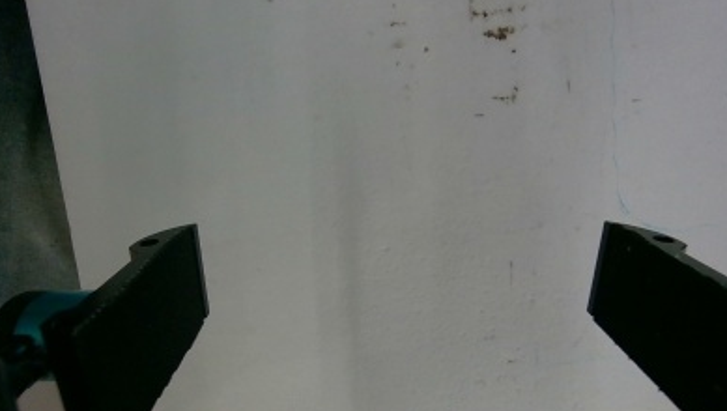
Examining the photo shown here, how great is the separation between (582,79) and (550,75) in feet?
0.06

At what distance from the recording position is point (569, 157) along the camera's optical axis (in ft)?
0.75

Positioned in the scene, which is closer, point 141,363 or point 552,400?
point 141,363

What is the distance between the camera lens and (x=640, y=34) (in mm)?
223

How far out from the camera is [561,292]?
23.7 centimetres

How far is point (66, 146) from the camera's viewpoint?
20.8cm

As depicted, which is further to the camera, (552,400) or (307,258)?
(552,400)

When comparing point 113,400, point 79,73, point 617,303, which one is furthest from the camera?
point 79,73

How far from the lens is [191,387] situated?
0.23 metres

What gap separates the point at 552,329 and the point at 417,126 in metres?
0.14

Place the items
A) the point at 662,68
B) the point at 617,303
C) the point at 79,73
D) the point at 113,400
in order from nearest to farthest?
the point at 113,400, the point at 617,303, the point at 79,73, the point at 662,68

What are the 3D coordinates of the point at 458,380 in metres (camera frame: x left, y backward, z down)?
(-0.056, -0.238, 0.103)

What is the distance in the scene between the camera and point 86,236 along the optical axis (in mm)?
213

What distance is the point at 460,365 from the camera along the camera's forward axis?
23.7cm

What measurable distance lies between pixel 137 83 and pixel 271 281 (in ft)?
0.41

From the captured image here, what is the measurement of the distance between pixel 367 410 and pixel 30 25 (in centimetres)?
27.4

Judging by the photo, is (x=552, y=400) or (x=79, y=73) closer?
(x=79, y=73)

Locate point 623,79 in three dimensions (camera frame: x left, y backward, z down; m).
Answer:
(-0.142, -0.226, -0.069)

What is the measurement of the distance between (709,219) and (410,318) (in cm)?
18.2

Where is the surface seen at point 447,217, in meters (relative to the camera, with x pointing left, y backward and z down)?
(-0.047, -0.227, 0.007)

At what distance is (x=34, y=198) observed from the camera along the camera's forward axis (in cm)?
25.8

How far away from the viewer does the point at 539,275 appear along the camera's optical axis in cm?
23.5

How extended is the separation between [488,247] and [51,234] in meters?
0.28
